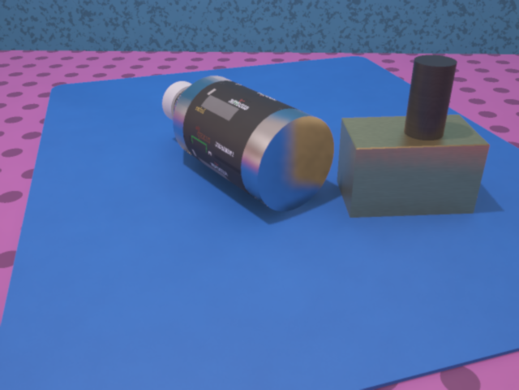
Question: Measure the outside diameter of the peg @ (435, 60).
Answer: approximately 2.1 centimetres

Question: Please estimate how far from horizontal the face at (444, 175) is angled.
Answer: approximately 90°

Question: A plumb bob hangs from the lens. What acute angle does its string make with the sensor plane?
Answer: approximately 31°

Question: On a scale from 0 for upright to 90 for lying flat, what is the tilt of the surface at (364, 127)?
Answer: approximately 90°

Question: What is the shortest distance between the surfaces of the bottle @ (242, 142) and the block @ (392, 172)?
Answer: approximately 0.6 centimetres

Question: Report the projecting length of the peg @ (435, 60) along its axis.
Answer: approximately 4.1 centimetres

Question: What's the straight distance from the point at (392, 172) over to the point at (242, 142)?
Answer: approximately 8.3 centimetres

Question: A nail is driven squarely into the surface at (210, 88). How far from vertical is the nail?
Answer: approximately 17°

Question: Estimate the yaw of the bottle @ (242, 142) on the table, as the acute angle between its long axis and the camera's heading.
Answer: approximately 37°

